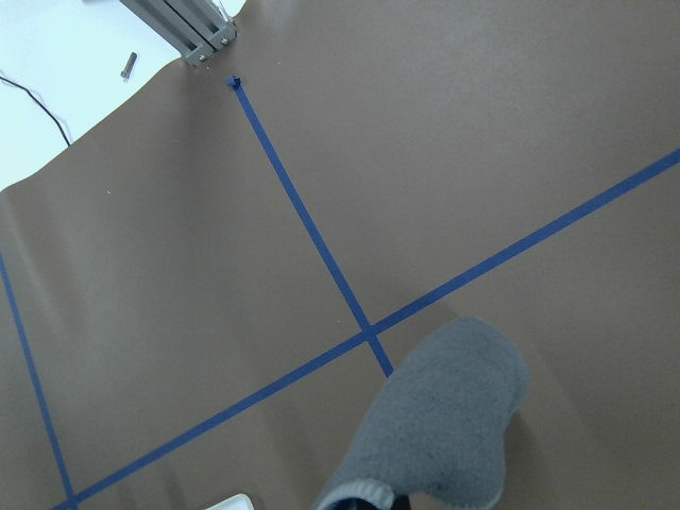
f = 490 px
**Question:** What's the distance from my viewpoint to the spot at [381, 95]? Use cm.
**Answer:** About 50.6 cm

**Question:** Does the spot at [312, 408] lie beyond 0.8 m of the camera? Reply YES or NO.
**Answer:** NO

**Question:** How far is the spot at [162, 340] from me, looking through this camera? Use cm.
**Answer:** About 55.0 cm

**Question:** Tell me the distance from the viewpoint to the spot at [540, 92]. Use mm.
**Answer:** About 455 mm

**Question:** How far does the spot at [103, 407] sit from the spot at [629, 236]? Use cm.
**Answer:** About 56.9 cm

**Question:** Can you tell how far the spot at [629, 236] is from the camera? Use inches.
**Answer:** About 16.3 in

